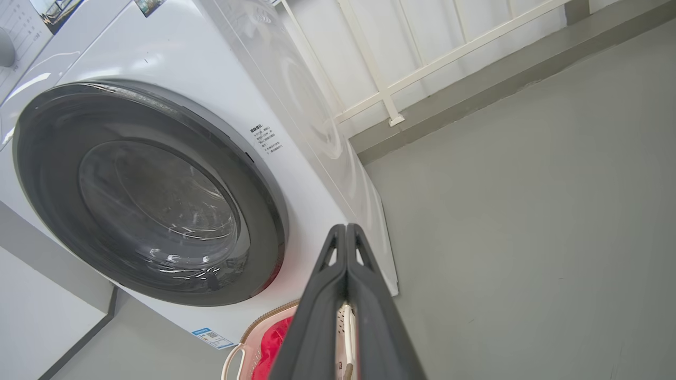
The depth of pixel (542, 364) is 370 mm.
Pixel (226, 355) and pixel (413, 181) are 803 mm apart.
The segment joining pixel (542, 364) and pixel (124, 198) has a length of 779 mm.
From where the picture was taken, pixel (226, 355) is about 742 mm away.
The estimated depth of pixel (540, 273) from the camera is 473 mm.
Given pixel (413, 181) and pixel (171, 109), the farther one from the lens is pixel (413, 181).
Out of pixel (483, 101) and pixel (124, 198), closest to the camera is pixel (124, 198).
